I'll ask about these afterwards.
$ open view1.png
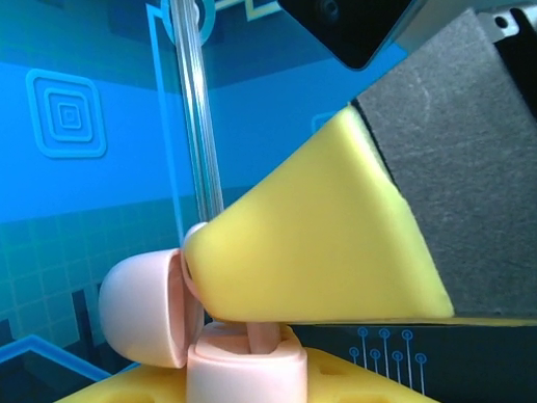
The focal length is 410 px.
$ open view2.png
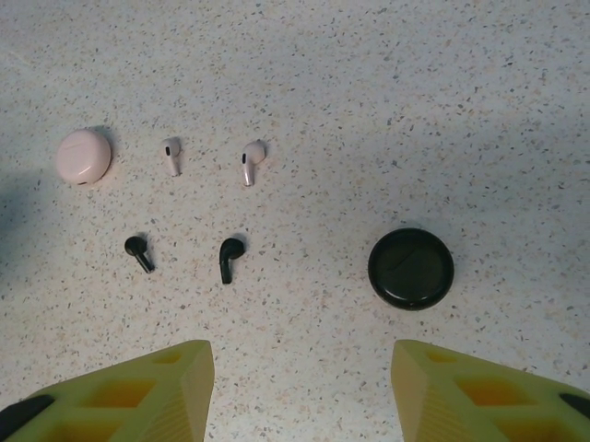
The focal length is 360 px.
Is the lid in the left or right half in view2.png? right
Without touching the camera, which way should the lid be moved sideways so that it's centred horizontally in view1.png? right
